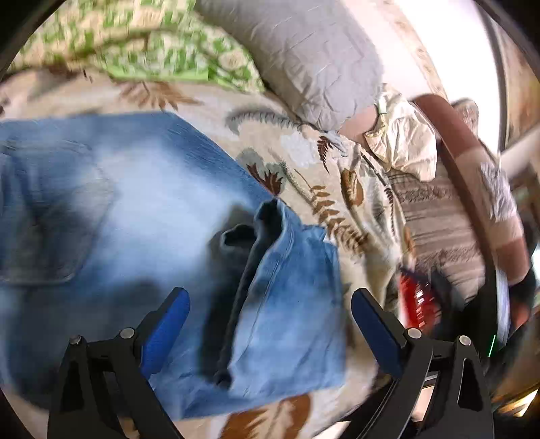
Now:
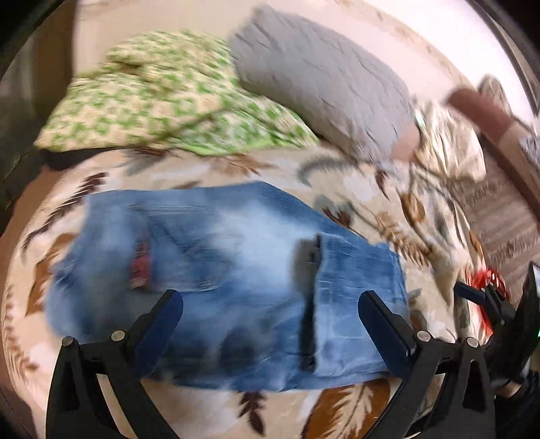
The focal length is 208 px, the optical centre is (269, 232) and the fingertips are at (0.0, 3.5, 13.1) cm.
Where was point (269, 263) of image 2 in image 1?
[159, 239]
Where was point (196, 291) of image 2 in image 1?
[48, 283]
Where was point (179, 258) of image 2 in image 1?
[30, 228]
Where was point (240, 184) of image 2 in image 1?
[143, 113]
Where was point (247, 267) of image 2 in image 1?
[124, 243]
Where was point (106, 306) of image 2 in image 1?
out of view
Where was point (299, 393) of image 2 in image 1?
[203, 419]
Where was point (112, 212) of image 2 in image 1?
out of view
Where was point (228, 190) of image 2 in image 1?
[124, 121]
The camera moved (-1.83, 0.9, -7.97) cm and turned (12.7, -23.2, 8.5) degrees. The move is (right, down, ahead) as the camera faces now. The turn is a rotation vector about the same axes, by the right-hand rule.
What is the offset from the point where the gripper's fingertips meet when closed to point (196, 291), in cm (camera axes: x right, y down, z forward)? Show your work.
Same point in image 1: (48, 283)
Lens distortion: too large to triangulate
Estimated depth ~ 17.5 cm
Right of the camera ~ -6.6 cm
Down from the camera ~ 5.3 cm
From the fingertips = (right, down, depth) - fingertips = (-6.6, 5.3, 17.5) - (0.0, 3.5, 13.1) = (-6.6, 1.8, 4.4) cm
Between the fingers? no
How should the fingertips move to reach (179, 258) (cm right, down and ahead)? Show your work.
Same point in image 1: (30, 228)
Lens distortion: too large to triangulate
Estimated depth ~ 18.4 cm
Right of the camera ~ -8.5 cm
Down from the camera ~ 2.5 cm
From the fingertips = (right, down, depth) - fingertips = (-8.5, 2.5, 18.4) - (0.0, 3.5, 13.1) = (-8.5, -1.0, 5.3) cm
Between the fingers? no
